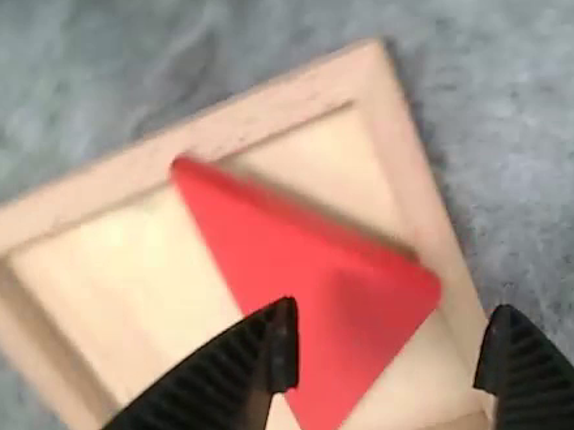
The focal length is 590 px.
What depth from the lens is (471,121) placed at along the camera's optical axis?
0.465 feet

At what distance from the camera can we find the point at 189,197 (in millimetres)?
144

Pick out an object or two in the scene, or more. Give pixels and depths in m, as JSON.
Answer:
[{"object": "red triangle", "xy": [305, 292], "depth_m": 0.155}]

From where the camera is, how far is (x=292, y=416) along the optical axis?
7.24 inches

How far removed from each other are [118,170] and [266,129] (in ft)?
0.127

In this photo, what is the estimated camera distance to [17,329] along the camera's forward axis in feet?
0.565

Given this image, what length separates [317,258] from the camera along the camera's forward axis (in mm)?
149

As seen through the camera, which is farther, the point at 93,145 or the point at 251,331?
the point at 93,145

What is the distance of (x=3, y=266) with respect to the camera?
0.540 feet

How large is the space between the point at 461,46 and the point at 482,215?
0.044m

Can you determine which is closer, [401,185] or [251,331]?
[251,331]

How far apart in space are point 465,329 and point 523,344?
60 mm

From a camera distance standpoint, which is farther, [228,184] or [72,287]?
[72,287]

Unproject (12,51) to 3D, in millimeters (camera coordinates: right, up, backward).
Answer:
(-65, 39, -146)

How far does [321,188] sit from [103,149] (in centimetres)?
5.5

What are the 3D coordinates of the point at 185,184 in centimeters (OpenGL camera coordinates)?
(-2.4, 0.7, -14.3)

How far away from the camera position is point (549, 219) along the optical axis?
0.497ft

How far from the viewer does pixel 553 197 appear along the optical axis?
0.149 meters
